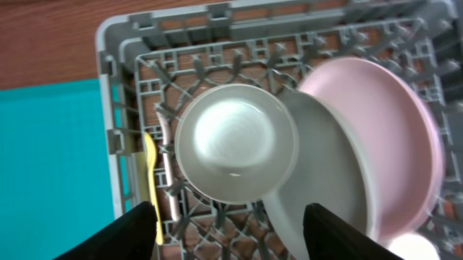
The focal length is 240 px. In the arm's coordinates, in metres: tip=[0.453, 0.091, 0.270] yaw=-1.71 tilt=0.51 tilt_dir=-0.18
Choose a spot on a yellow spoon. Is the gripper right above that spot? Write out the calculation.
Yellow spoon: at (152, 154)
Spot straight below the gripper: (226, 172)
Offset right in the picture: about -0.104 m
Offset up in the picture: about 0.016 m
Picture right, in the arm's axes = (cos(yaw), sin(yaw)) = (cos(-1.71), sin(-1.71)) = (-0.139, -0.990)
Picture up, in the arm's axes = (-sin(yaw), cos(yaw)) = (0.990, -0.139)
Move = offset right * picture right + offset up * picture up = -0.104 * (-0.139, -0.990) + 0.016 * (0.990, -0.139) = (0.030, 0.101) m
Goal = tip + move = (0.453, 0.091) + (0.030, 0.101) = (0.483, 0.192) m
Distance to move = sqrt(0.030^2 + 0.101^2) = 0.105 m
Lined up (within 0.02 m)? 0.105 >= 0.02, so no
